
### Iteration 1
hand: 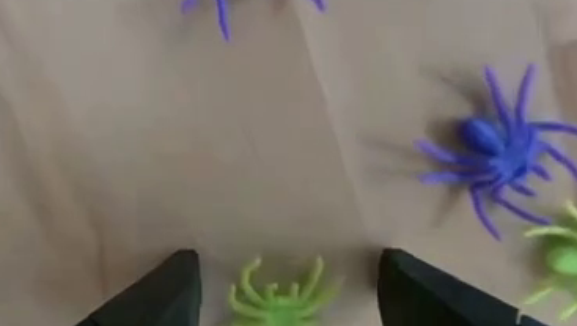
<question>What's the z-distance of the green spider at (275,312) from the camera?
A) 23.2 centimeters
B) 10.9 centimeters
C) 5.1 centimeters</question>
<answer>B)</answer>
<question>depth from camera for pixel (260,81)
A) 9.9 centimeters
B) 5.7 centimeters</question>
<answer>A)</answer>

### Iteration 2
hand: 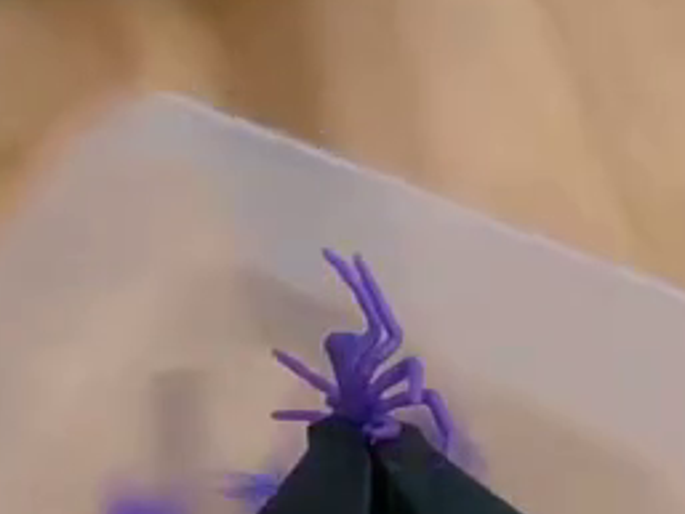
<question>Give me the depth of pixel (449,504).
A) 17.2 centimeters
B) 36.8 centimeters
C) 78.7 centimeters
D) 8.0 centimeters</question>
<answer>D)</answer>
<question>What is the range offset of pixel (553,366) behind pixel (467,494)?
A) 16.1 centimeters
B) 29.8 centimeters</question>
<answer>A)</answer>
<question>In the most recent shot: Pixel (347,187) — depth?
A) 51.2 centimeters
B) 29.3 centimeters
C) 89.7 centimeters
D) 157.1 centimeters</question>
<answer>B)</answer>
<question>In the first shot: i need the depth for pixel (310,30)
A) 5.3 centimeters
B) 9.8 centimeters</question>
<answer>B)</answer>
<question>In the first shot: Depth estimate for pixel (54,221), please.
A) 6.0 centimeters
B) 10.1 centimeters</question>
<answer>B)</answer>
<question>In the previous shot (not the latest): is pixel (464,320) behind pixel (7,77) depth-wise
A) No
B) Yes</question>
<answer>A)</answer>
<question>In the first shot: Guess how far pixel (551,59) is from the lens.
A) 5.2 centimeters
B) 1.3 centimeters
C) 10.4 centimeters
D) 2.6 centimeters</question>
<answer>C)</answer>
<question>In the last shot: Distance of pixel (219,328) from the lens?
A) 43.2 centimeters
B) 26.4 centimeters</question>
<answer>B)</answer>
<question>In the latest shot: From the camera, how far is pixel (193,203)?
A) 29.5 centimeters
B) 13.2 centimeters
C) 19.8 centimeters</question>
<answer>A)</answer>
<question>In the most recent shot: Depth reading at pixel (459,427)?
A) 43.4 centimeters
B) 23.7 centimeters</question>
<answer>B)</answer>
